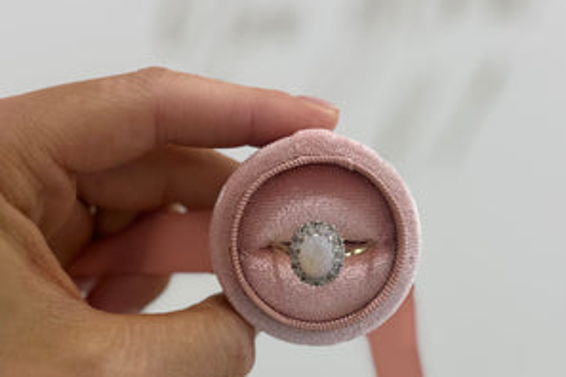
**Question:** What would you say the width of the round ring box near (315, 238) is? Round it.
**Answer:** 5 cm

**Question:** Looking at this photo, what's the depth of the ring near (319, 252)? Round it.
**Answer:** 30 cm

